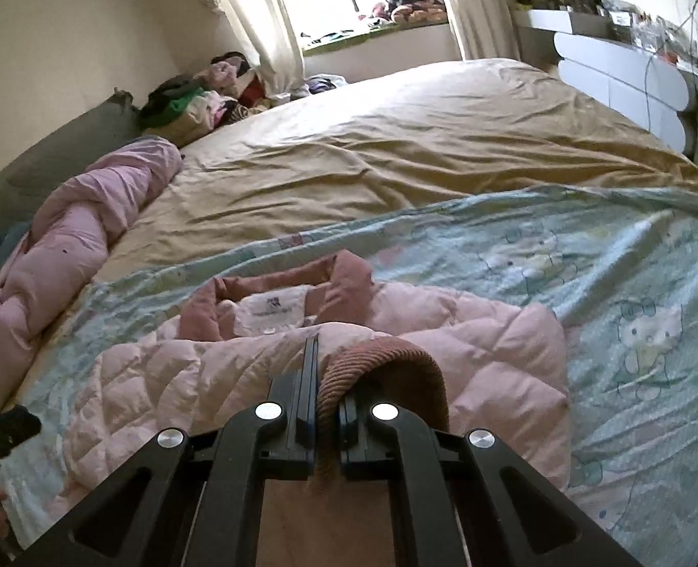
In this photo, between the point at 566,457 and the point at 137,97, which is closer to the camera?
the point at 566,457

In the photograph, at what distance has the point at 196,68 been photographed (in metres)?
2.041

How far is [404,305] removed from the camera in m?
0.288

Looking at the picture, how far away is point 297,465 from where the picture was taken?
6.7 centimetres

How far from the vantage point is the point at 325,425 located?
8.8 centimetres

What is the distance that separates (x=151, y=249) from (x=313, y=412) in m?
0.764

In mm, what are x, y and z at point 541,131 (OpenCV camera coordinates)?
(383, -289, 477)

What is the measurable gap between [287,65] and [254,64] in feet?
0.887

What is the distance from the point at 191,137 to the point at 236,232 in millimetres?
1471

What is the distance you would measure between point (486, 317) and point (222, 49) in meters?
2.832

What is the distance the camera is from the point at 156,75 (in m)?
1.837

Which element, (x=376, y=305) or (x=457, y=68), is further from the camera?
(x=457, y=68)

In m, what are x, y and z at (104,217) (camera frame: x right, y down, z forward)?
(-0.780, -0.207, 0.767)

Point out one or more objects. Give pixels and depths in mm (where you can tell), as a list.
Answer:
- white label (276, 312): 347 mm
- plain tan cover (405, 151): 556 mm
- mint green sheet (583, 294): 247 mm
- ribbed dusty rose cuff (378, 360)
- dusty rose collar (345, 284): 312 mm

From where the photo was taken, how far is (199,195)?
0.813 metres

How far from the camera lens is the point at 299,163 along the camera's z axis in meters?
0.693

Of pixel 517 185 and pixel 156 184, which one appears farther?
pixel 156 184

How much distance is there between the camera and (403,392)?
0.117 meters
